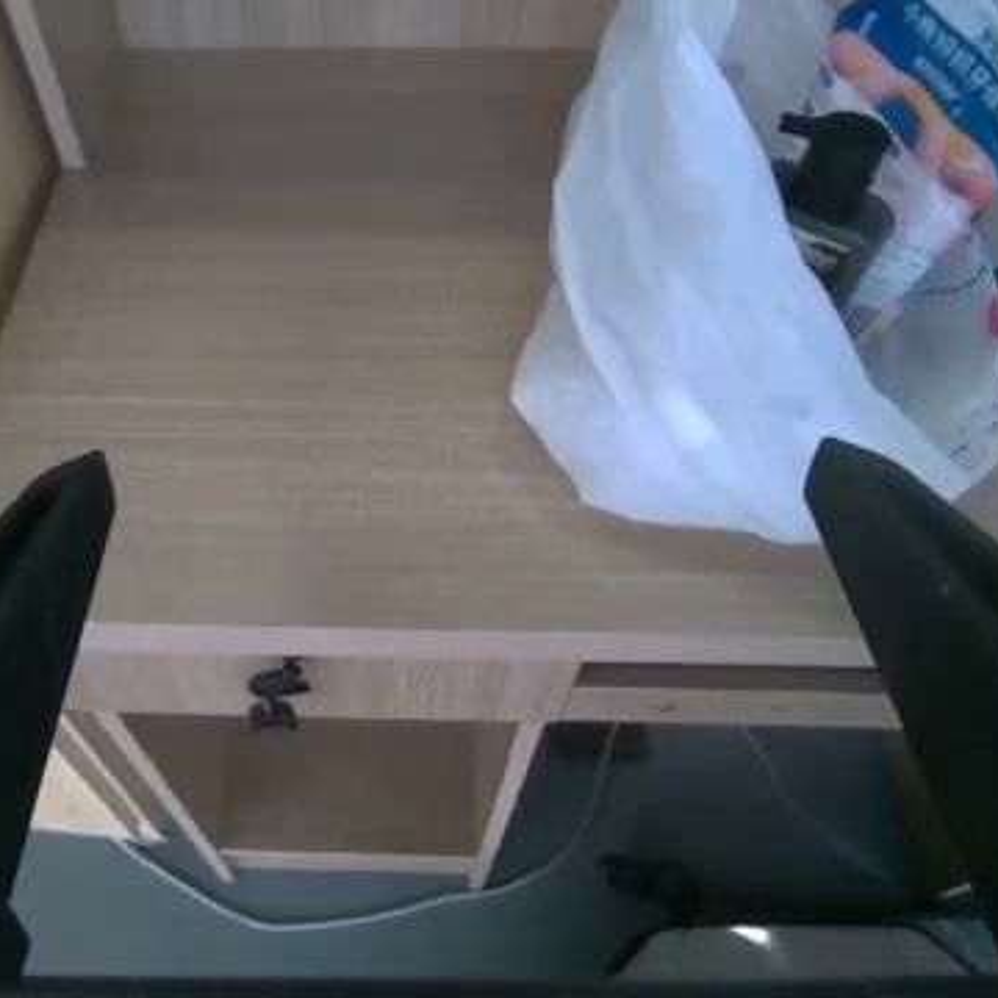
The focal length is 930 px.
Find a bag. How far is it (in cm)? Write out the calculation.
Pixel: (688, 378)
Edges: (515, 386), (795, 246)
Apparent size = √((795 − 515)² + (386 − 246)²) = 313 px
Actual size ≈ 13.3 cm
Distance = focal length × actual size ÷ apparent size = 930 × 13.3 ÷ 313 = 39.5 cm
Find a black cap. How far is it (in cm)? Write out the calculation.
Pixel: (849, 137)
Edges: (834, 112), (840, 223)
Apparent size = √((840 − 834)² + (223 − 112)²) = 111 px
Actual size ≈ 4.6 cm
Distance = focal length × actual size ÷ apparent size = 930 × 4.6 ÷ 111 = 38.5 cm
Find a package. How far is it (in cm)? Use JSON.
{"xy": [985, 81], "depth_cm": 40.6}
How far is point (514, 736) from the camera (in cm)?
62.7
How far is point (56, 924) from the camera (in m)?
1.01
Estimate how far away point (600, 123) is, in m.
0.45
